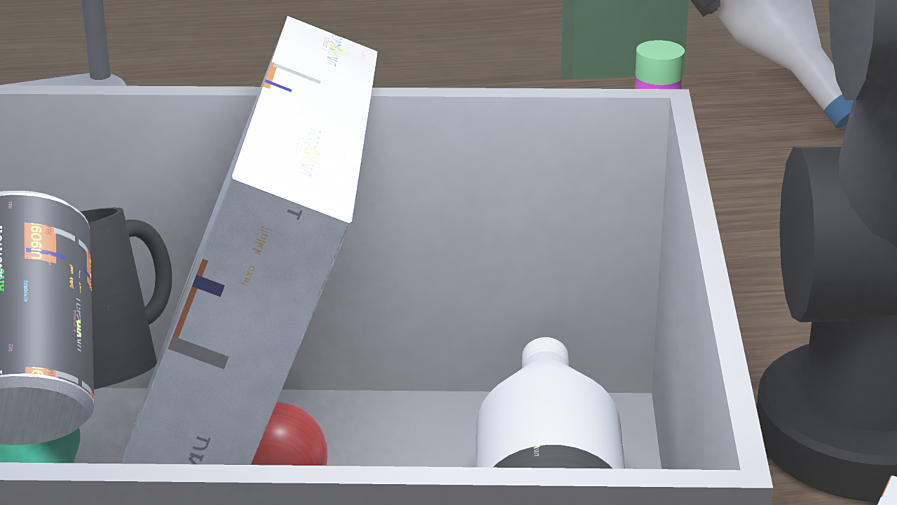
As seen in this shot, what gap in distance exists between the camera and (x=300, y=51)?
3.492ft

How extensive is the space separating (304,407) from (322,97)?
29.0 centimetres

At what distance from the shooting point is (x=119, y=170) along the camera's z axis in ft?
3.812

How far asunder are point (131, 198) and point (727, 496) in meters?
0.513

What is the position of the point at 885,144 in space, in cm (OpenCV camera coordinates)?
(23.9, -5.9, 101.6)

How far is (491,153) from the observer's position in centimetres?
115.0

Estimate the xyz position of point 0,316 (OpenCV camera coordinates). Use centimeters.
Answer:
(-21.6, 3.1, 89.3)

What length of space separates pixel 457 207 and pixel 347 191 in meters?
0.289

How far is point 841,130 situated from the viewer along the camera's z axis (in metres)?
1.584

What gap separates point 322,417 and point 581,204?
0.221m

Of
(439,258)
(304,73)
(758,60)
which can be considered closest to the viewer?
(304,73)

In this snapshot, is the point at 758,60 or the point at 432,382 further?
the point at 758,60

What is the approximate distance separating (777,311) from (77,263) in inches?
22.94

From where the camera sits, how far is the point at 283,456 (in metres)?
1.026

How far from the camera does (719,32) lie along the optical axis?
3.801m

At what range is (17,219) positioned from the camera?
3.021ft

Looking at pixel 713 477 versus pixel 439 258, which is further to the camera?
pixel 439 258

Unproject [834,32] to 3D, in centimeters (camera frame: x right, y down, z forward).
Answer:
(21.0, -11.9, 100.8)

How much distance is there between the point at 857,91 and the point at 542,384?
0.857 feet

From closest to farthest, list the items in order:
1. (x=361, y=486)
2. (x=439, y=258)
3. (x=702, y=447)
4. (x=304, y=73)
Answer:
(x=361, y=486)
(x=702, y=447)
(x=304, y=73)
(x=439, y=258)

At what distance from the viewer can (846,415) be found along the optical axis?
114.7 centimetres

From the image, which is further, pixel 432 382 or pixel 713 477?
pixel 432 382

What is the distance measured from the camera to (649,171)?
1.154 m
